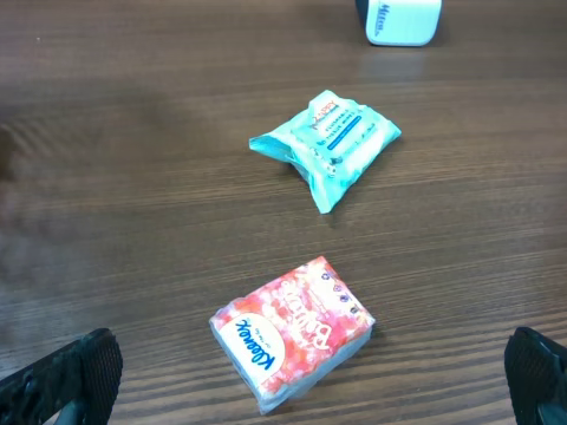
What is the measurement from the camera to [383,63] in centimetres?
44.4

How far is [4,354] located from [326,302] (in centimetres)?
18.1

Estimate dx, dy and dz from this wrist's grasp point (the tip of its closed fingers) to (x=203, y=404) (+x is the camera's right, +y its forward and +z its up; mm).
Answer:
(-49, 110, -67)

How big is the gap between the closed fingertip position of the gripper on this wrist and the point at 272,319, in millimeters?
111

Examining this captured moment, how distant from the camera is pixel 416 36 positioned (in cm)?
46.2

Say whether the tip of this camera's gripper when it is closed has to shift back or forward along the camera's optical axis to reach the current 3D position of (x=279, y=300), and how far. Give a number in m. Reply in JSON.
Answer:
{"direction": "forward", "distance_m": 0.116}

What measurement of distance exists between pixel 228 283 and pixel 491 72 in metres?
0.40

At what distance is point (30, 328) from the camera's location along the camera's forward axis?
0.23 metres

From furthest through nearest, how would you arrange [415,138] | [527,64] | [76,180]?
[527,64]
[415,138]
[76,180]

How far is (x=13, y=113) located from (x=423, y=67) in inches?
16.64

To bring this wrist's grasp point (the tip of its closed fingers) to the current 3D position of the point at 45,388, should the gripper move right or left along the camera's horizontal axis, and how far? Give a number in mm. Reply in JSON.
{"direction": "left", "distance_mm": 51}

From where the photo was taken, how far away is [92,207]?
0.966ft

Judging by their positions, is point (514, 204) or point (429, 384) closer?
point (429, 384)

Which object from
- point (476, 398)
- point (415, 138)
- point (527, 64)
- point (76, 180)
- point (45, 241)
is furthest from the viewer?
point (527, 64)

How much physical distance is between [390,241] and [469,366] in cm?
9.6

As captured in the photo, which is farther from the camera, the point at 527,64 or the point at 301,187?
the point at 527,64

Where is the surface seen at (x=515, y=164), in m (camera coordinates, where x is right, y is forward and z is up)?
(0.211, 0.329, 0.044)

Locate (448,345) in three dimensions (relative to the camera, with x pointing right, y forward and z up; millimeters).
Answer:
(100, 223, -81)

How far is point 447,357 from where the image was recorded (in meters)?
0.22

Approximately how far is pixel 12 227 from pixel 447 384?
303mm

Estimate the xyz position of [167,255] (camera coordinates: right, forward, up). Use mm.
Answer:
(-78, 267, -29)

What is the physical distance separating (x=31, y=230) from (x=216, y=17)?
14.40 inches

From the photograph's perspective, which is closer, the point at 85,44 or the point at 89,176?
the point at 89,176

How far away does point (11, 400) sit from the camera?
0.219ft

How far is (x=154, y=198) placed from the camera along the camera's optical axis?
11.82 inches

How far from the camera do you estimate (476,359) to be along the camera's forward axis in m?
0.22

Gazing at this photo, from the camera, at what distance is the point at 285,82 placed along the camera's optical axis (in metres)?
0.41
